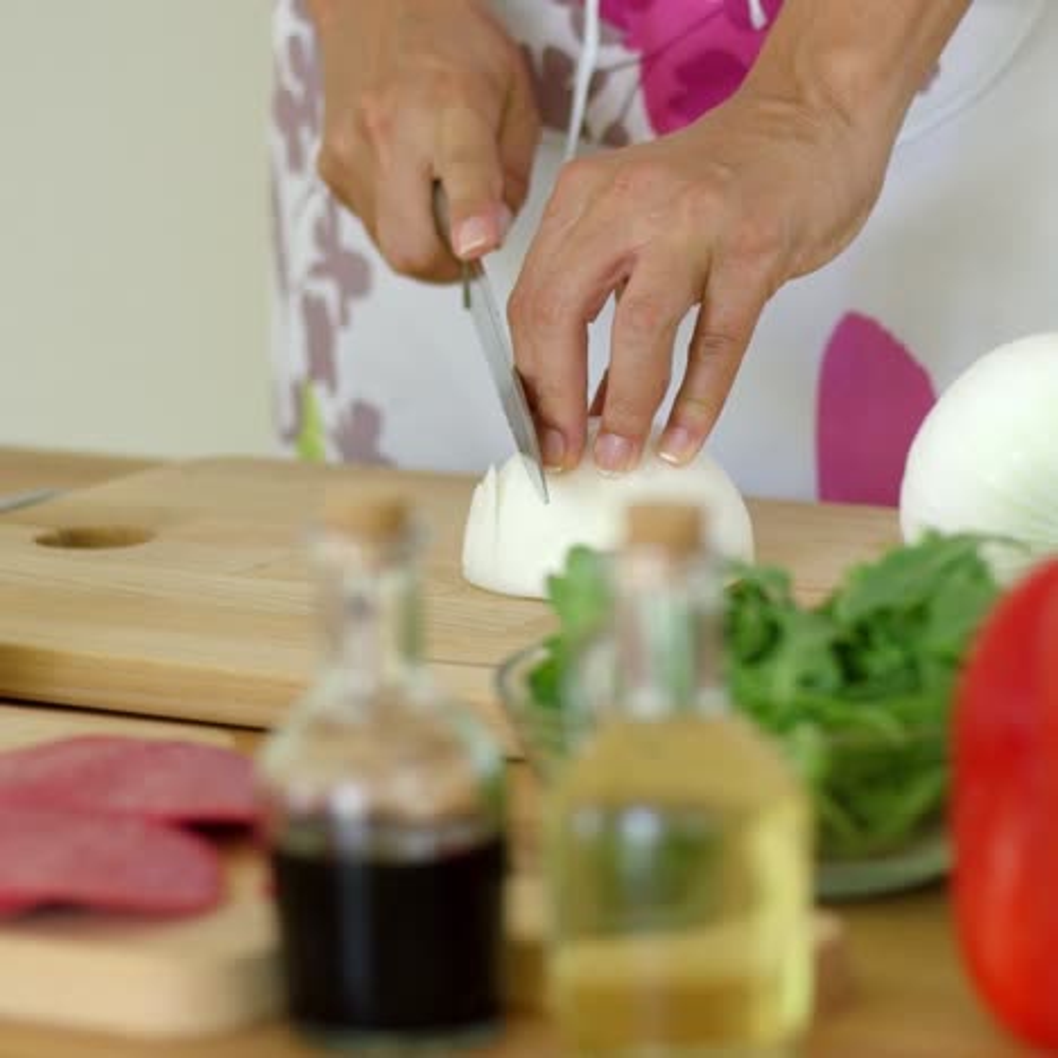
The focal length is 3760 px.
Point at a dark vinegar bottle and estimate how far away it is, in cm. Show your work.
Position in the image: (383, 814)
Opposite edges: (360, 498), (401, 1050)
Apparent span = sqrt((401 - 360)^2 + (1050 - 498)^2) = 554 px
Physical span: about 14.4 cm
Distance = focal length * physical span / apparent span = 3760 * 14.4 / 554 = 97.7 cm
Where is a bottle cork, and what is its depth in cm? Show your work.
Position in the image: (367, 514)
Opposite edges: (324, 509), (410, 521)
Apparent span = sqrt((410 - 324)^2 + (521 - 509)^2) = 87 px
Physical span: about 2.2 cm
Distance = focal length * physical span / apparent span = 3760 * 2.2 / 87 = 95.1 cm
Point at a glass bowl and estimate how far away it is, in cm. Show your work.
Position in the image: (833, 769)
Opposite edges: (503, 701), (946, 828)
Apparent span = sqrt((946 - 503)^2 + (828 - 701)^2) = 461 px
Physical span: about 13.4 cm
Distance = focal length * physical span / apparent span = 3760 * 13.4 / 461 = 109.3 cm
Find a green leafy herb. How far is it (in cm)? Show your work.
Position in the image: (830, 677)
Opposite edges: (554, 609), (948, 704)
Apparent span = sqrt((948 - 554)^2 + (704 - 609)^2) = 405 px
Physical span: about 11.9 cm
Distance = focal length * physical span / apparent span = 3760 * 11.9 / 405 = 110.5 cm
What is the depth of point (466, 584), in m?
1.58
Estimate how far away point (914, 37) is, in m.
1.63
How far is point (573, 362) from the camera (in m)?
1.54
